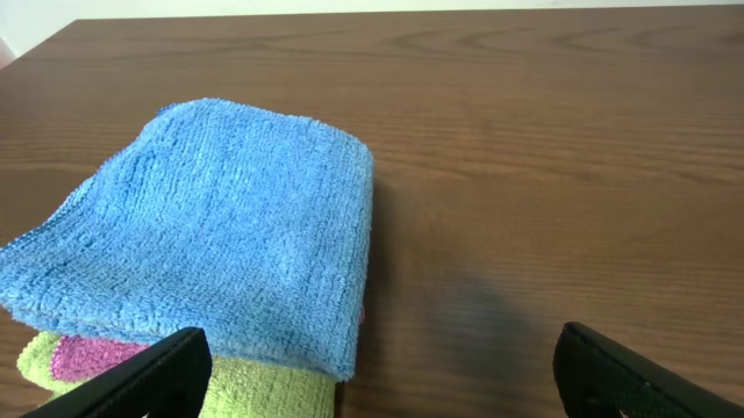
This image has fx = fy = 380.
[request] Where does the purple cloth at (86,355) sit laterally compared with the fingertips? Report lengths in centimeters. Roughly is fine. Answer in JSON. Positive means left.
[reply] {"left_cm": 13}
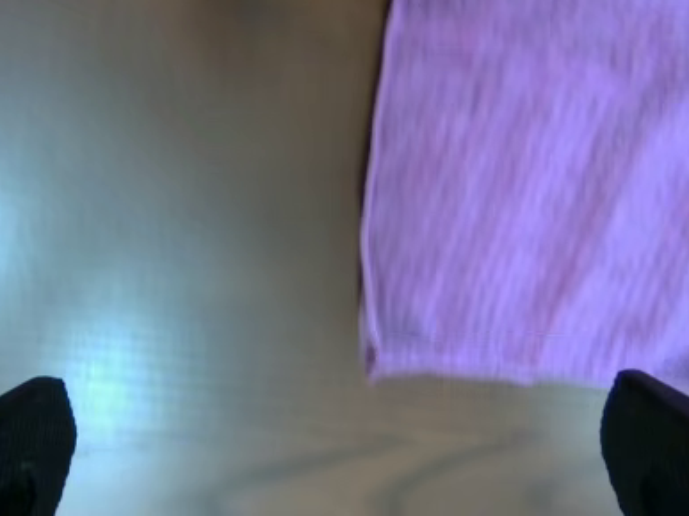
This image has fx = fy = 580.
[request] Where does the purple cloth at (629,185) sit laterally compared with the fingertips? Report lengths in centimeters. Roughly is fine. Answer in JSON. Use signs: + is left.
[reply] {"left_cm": -14}
